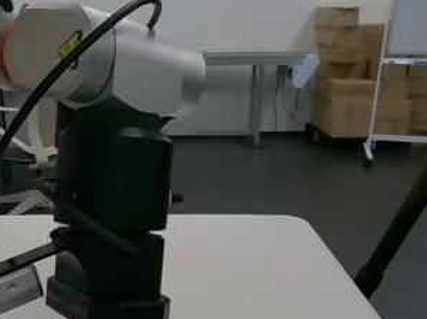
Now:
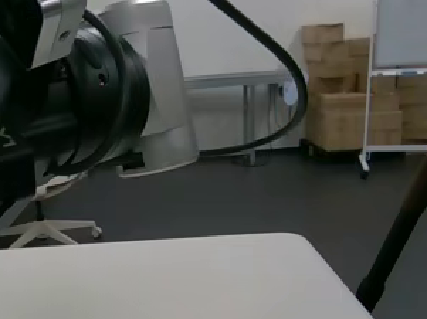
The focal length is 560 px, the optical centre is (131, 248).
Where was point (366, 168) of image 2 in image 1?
[370, 156]
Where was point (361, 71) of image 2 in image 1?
[372, 58]
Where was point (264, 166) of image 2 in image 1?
[268, 148]
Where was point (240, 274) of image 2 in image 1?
[241, 254]
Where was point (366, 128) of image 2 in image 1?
[373, 116]
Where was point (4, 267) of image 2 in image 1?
[4, 233]
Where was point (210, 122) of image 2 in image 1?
[217, 100]
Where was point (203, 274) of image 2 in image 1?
[203, 252]
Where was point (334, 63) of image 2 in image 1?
[346, 47]
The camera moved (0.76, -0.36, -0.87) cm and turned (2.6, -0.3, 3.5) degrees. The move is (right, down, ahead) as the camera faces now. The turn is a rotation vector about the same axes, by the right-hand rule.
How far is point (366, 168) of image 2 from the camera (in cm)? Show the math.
In image 1: (370, 156)
Lens distortion: small
Corrected for the turn = (370, 156) rotated by (-2.6, 0.3, -3.5) degrees = (367, 167)
Disparity in x = 367 - 366 = 1 px, too small to triangulate
Depth ~ 466.2 cm
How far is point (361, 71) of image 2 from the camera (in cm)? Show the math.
In image 1: (372, 58)
Lens distortion: small
Corrected for the turn = (372, 58) rotated by (-2.6, 0.3, -3.5) degrees = (361, 71)
Disparity in x = 361 - 361 = 0 px, too small to triangulate
Depth ~ 483.3 cm
